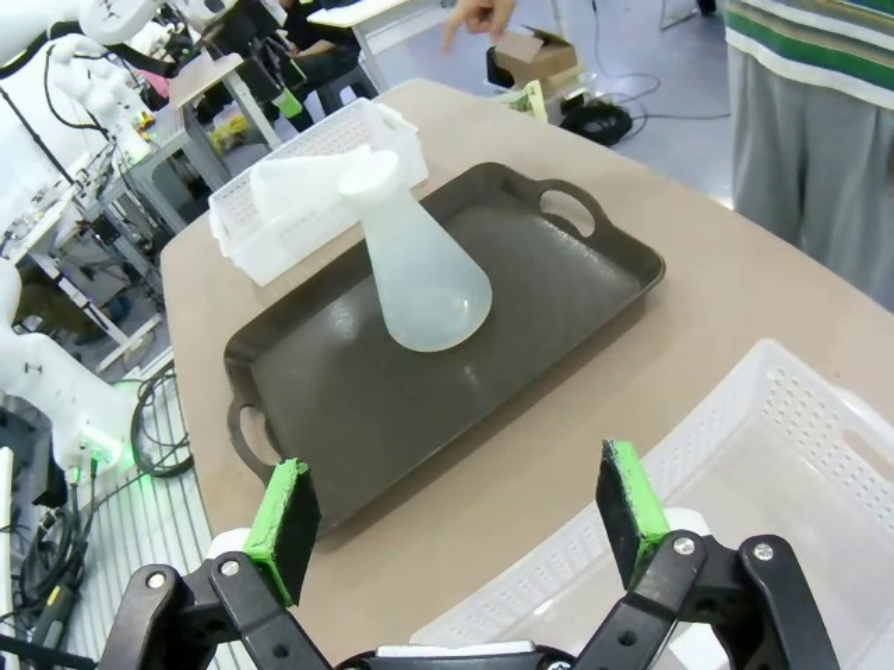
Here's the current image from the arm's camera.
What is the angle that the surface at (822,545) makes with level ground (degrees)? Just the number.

1

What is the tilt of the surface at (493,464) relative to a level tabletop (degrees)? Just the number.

0

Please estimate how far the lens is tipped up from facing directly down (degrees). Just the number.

43

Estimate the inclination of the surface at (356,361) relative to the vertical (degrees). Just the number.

89

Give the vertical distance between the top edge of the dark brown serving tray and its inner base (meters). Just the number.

0.02

